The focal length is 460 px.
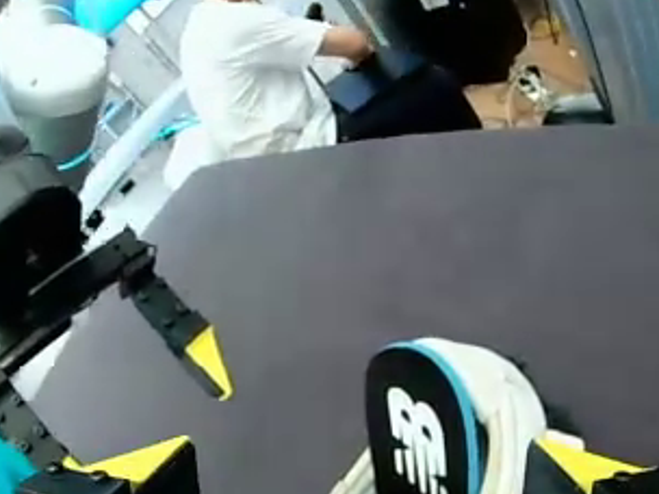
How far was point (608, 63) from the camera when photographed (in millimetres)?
616

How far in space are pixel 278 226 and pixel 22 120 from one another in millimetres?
364

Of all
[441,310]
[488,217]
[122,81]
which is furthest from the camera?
[122,81]

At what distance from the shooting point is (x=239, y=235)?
2.146ft

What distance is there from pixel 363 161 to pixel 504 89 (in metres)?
1.700

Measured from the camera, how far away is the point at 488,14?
74.53 inches

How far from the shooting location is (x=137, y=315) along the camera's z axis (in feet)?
2.277

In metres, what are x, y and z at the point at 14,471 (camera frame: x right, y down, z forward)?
(-0.437, 0.293, 0.460)

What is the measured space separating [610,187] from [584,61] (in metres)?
0.518

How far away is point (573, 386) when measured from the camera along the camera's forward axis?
24.8cm

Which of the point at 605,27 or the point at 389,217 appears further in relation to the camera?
the point at 605,27

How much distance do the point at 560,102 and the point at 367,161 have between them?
818 millimetres

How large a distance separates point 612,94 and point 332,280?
0.610m

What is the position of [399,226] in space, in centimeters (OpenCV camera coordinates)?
(7.0, -2.1, 45.4)

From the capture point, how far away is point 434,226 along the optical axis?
424 mm

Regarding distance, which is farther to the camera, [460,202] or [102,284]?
[460,202]

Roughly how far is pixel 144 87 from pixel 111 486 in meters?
5.262

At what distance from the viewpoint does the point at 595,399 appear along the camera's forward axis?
0.234 m

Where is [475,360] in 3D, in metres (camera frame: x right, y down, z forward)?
(0.063, 0.049, 0.186)

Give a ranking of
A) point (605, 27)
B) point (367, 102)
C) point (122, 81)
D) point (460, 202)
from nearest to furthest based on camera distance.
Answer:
point (460, 202) → point (605, 27) → point (367, 102) → point (122, 81)

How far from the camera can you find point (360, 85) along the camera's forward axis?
1.259 m

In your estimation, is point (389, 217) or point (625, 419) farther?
point (389, 217)

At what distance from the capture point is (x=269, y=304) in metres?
0.498
